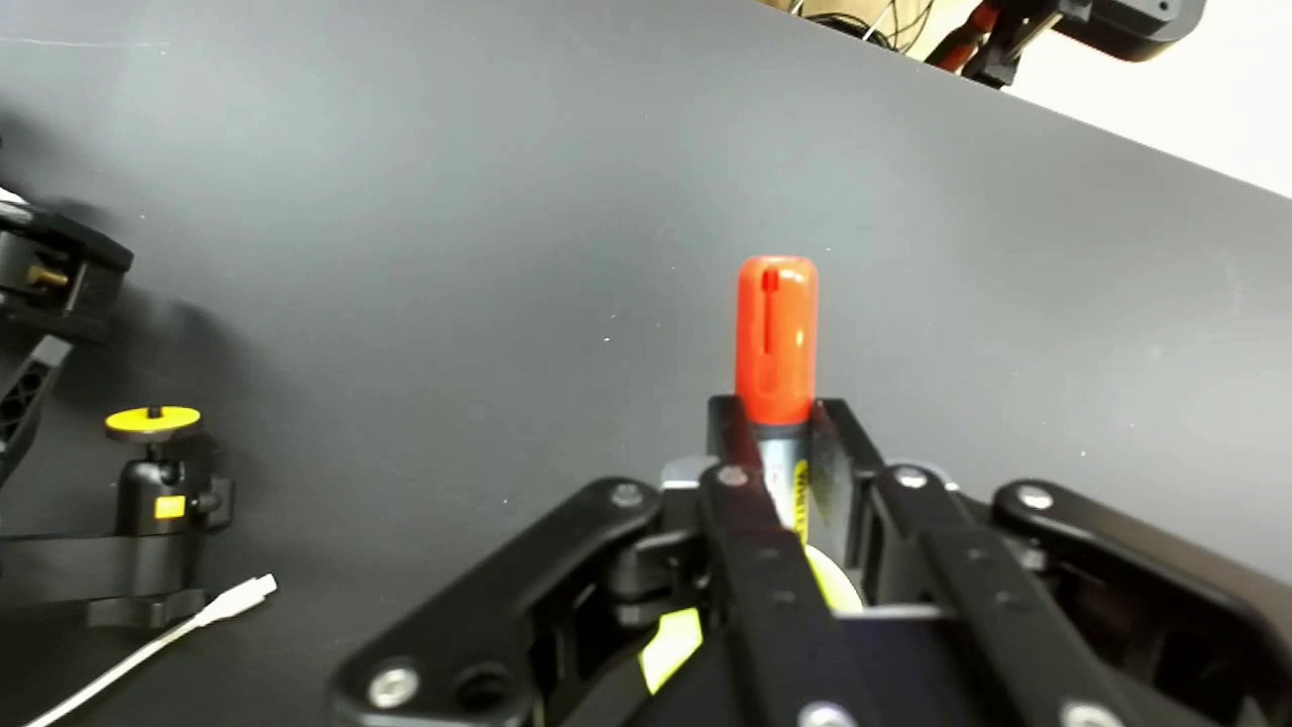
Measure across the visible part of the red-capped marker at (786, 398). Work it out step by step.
True size ≈ 1.7 cm
Opposite edges: (740, 398), (814, 399)
Size in the image = sqrt((814 - 740)^2 + (399 - 398)^2) = 74 px
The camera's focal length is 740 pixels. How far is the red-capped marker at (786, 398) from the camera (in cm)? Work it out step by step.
Distance = focal length * true size / size in the image = 740 * 1.7 / 74 = 17.0 cm
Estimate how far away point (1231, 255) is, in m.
0.429
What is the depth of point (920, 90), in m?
0.423
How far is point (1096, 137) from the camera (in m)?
0.430
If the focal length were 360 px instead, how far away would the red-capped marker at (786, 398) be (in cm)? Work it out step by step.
Distance = focal length * true size / size in the image = 360 * 1.7 / 74 = 8.3 cm
